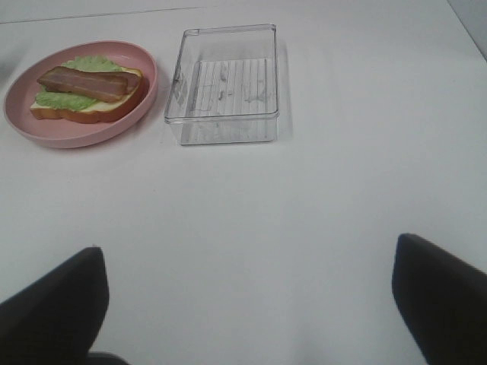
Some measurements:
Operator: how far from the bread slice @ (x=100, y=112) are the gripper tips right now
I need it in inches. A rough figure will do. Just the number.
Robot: 17
